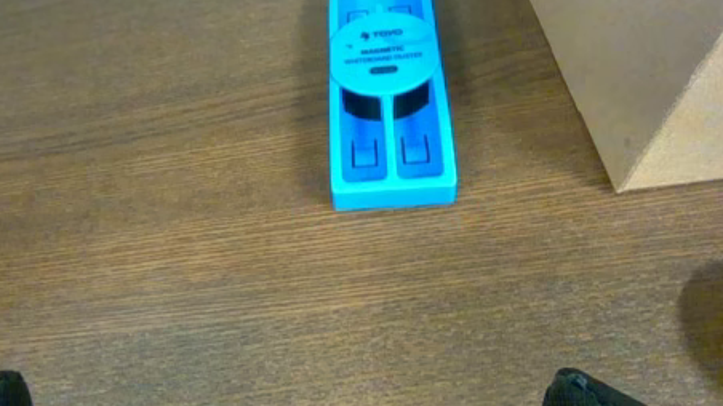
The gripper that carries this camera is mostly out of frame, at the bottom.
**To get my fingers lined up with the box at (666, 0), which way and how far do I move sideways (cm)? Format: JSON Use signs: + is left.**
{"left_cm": -12.0}

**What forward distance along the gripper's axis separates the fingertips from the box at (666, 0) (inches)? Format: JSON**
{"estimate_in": 4.2}

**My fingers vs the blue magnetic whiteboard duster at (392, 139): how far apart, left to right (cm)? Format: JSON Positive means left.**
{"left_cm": -4.3}

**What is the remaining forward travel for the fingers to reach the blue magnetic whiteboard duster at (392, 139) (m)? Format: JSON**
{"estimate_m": 0.143}

